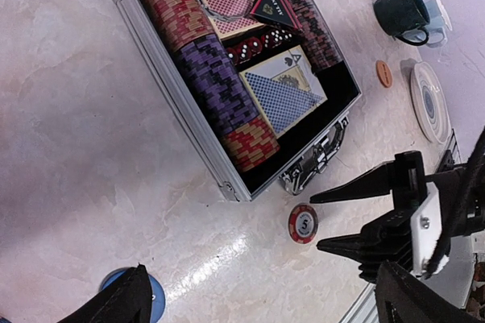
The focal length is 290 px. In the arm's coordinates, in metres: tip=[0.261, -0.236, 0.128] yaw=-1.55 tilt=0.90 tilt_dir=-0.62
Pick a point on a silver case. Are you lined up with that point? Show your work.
Silver case: at (187, 112)
Going straight down, the gripper lands at: (160, 245)
Offset right in the image ≈ 0.010 m
Offset up in the image ≈ 0.096 m
Image right, in the arm's axes = (cos(yaw), sin(yaw)) = (cos(-1.55), sin(-1.55)) = (0.021, -1.000)
Image up, in the arm's axes = (-sin(yaw), cos(yaw)) = (1.000, 0.021)
Move = offset right × image right + offset up × image up = 0.010 × (0.021, -1.000) + 0.096 × (1.000, 0.021) = (0.096, -0.008) m
Target = tip + move = (0.261, -0.236) + (0.096, -0.008) = (0.357, -0.244) m
Distance to move = √(0.096² + (-0.008)²) = 0.096 m
Lined up (within 0.02 m)? 0.096 ≥ 0.02, so no
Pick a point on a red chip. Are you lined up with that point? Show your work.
Red chip: at (303, 221)
Going straight down, the gripper lands at: (160, 245)
Offset right in the image ≈ 0.142 m
Offset up in the image ≈ 0.013 m
Image right, in the arm's axes = (cos(yaw), sin(yaw)) = (cos(-1.55), sin(-1.55)) = (0.021, -1.000)
Image up, in the arm's axes = (-sin(yaw), cos(yaw)) = (1.000, 0.021)
Move = offset right × image right + offset up × image up = 0.142 × (0.021, -1.000) + 0.013 × (1.000, 0.021) = (0.016, -0.142) m
Target = tip + move = (0.261, -0.236) + (0.016, -0.142) = (0.277, -0.378) m
Distance to move = √(0.016² + (-0.142)²) = 0.143 m
Lined up (within 0.02 m)? 0.143 ≥ 0.02, so no
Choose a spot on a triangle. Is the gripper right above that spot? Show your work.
Triangle: at (272, 10)
Going straight down, the gripper lands at: (160, 245)
Offset right in the image ≈ 0.084 m
Offset up in the image ≈ 0.212 m
Image right, in the arm's axes = (cos(yaw), sin(yaw)) = (cos(-1.55), sin(-1.55)) = (0.021, -1.000)
Image up, in the arm's axes = (-sin(yaw), cos(yaw)) = (1.000, 0.021)
Move = offset right × image right + offset up × image up = 0.084 × (0.021, -1.000) + 0.212 × (1.000, 0.021) = (0.214, -0.080) m
Target = tip + move = (0.261, -0.236) + (0.214, -0.080) = (0.475, -0.316) m
Distance to move = √(0.214² + (-0.080)²) = 0.228 m
Lined up (within 0.02 m)? 0.228 ≥ 0.02, so no
